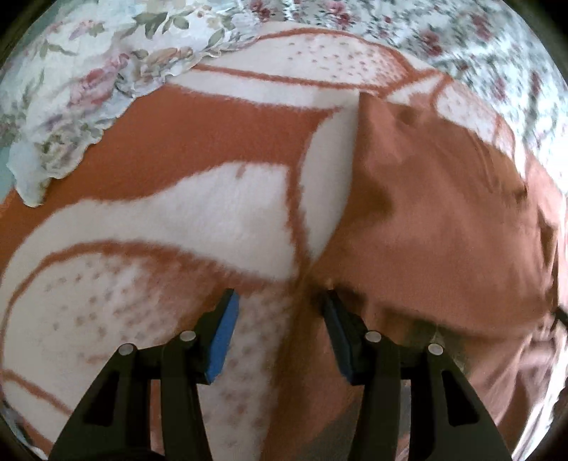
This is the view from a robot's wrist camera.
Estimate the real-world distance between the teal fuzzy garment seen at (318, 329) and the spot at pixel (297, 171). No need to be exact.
I don't see a teal fuzzy garment.

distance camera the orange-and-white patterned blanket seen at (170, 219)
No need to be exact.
17 cm

